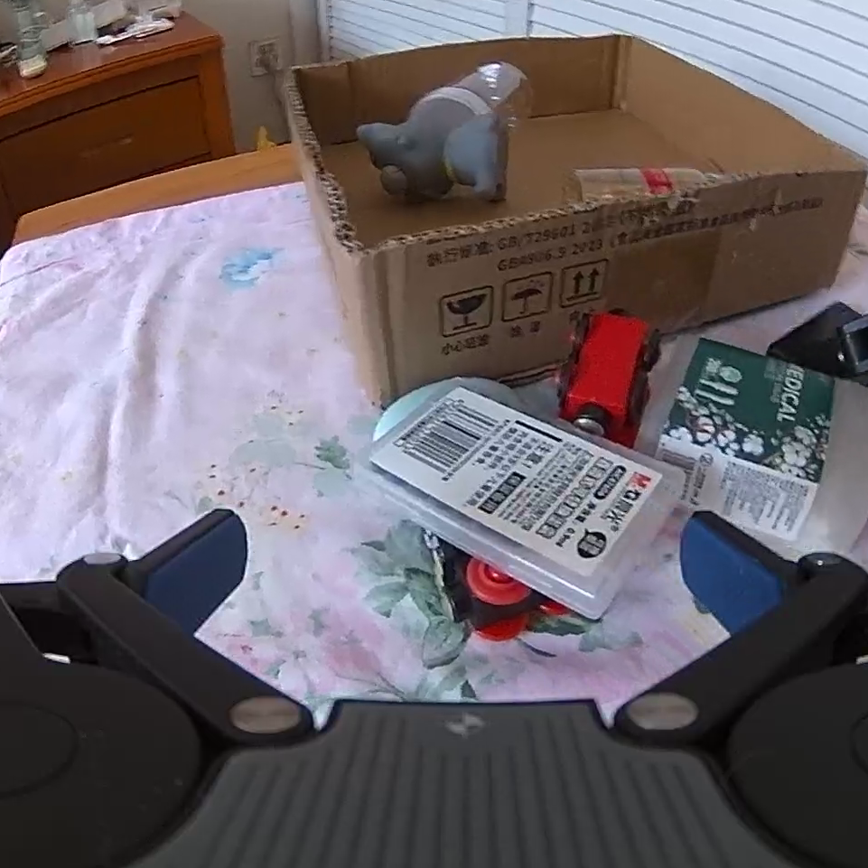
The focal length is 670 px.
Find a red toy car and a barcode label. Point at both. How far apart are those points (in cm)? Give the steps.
Red toy car: pixel (614, 348), depth ≈ 22.4 cm
Barcode label: pixel (449, 437), depth ≈ 20.7 cm
Gap in the image plane ≈ 6.2 cm
Depth gap = 22.4 - 20.7 = 1.7 cm
Straight-line distance = √(gap in the image plane² + depth gap²) = √(6.2² + 1.7²) = 6.4 cm
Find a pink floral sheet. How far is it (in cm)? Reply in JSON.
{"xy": [163, 368], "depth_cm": 28.3}
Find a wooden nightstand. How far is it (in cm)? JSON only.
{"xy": [112, 115], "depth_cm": 94.2}
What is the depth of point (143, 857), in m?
0.04
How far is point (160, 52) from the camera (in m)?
0.93
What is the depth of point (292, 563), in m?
0.21
